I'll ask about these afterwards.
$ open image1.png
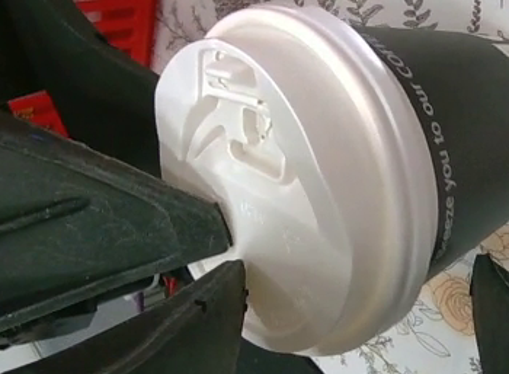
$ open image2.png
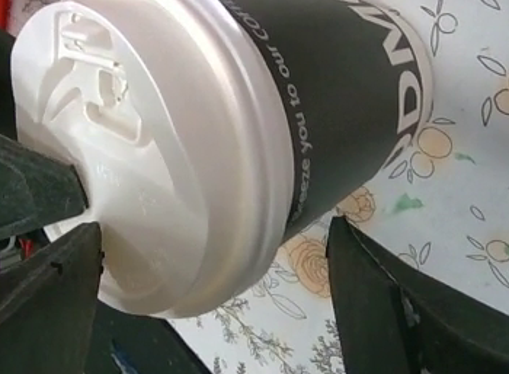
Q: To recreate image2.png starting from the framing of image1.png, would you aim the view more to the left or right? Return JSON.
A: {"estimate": "right"}
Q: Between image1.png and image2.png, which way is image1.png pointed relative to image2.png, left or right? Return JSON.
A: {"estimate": "left"}
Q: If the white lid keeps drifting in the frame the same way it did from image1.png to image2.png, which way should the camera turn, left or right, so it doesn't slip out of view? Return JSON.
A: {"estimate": "left"}
